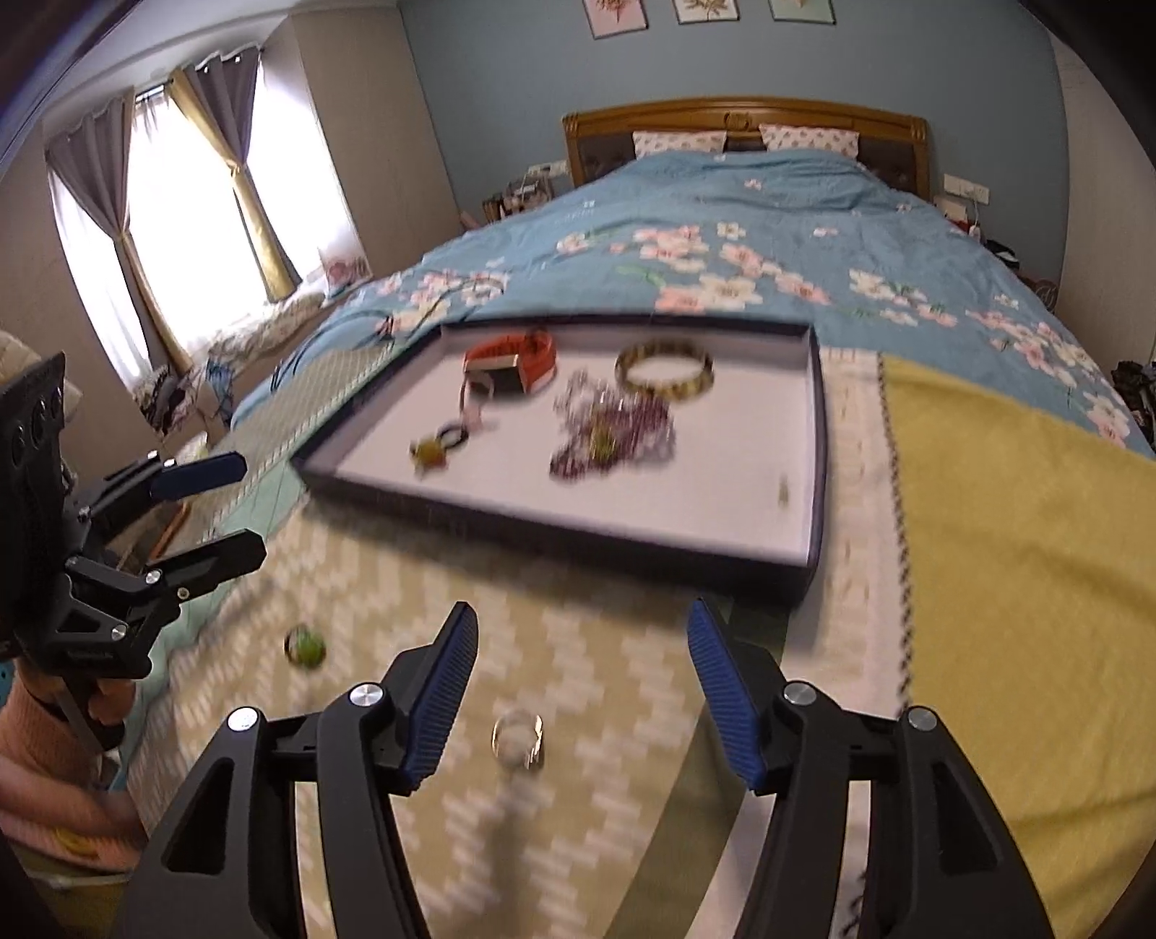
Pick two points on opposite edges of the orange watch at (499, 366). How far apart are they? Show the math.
Actual size ≈ 6.2 cm
Opposite edges: (464, 372), (556, 358)
Size in pixels = sqrt((556 - 464)^2 + (372 - 358)^2) = 93 px
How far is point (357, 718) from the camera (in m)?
0.066
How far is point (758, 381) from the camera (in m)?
0.251
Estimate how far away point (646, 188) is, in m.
1.288
